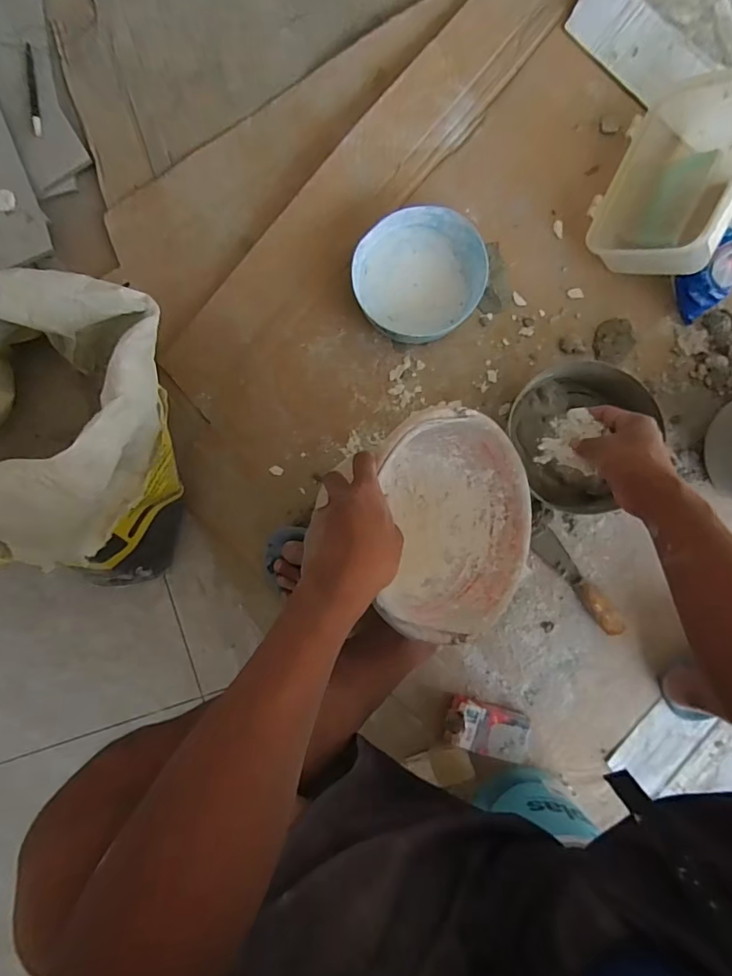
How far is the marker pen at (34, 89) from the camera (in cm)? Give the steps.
Edge pixels: (26, 43), (38, 137)
Physical size parallel to the image plane: about 13.5 cm
Size in the image = sqrt((38 - 26)^2 + (137 - 43)^2) = 95 px
Focal length: about 490 px
Depth = focal length * physical size / size in the image = 490 * 13.5 / 95 = 69.6 cm
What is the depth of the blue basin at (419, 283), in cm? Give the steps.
Edge pixels: (419, 205), (419, 345)
Physical size parallel to the image plane: about 18.5 cm
Size in the image = 345 - 205 = 140 px
Depth = focal length * physical size / size in the image = 490 * 18.5 / 140 = 64.8 cm
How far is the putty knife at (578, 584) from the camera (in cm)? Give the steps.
Edge pixels: (532, 529), (618, 635)
Physical size parallel to the image plane: about 18.0 cm
Size in the image = sqrt((618 - 532)^2 + (635 - 529)^2) = 136 px
Depth = focal length * physical size / size in the image = 490 * 18.0 / 136 = 64.9 cm
